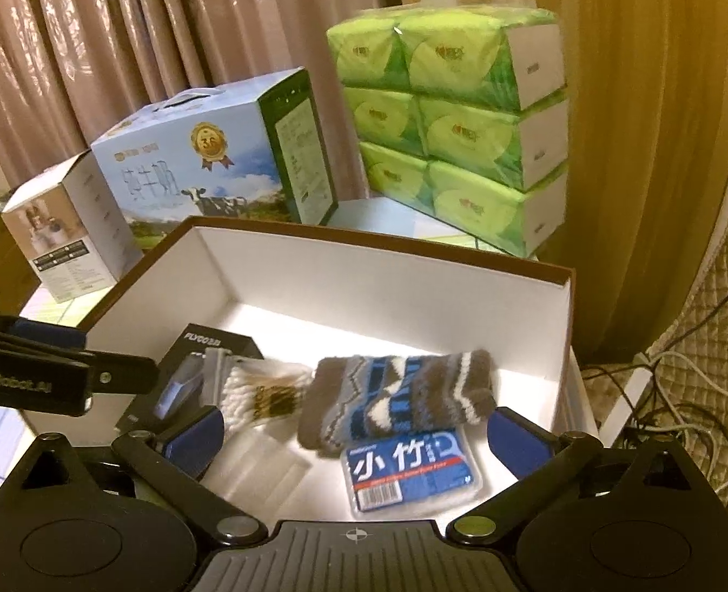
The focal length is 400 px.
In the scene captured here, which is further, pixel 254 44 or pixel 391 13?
pixel 254 44

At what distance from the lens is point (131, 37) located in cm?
96.5

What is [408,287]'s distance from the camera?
0.301m

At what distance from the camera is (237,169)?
1.312ft

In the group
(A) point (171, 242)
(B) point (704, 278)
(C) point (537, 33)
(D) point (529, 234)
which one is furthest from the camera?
(B) point (704, 278)

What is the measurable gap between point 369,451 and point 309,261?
0.159 metres

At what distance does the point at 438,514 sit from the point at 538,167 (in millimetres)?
314

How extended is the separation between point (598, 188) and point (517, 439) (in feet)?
1.835

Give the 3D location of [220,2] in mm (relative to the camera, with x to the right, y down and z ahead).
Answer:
(-441, -927, 966)

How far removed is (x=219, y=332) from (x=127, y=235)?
35.9 centimetres

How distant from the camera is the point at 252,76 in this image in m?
1.158

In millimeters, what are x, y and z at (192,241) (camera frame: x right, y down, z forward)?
(-168, -55, 373)

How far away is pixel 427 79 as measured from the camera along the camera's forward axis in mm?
354

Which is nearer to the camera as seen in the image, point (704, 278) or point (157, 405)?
point (157, 405)

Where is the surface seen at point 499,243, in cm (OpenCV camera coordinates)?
(14.6, -5.7, 41.8)

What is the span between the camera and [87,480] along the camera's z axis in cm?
5.7

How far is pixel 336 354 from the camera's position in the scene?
360mm

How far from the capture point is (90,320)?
28.1 centimetres

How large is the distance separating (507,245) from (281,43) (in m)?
1.030

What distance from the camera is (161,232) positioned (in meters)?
0.498

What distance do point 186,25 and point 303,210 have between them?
1060 millimetres

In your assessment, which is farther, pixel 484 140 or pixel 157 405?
pixel 484 140

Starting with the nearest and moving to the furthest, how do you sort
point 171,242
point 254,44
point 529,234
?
1. point 171,242
2. point 529,234
3. point 254,44
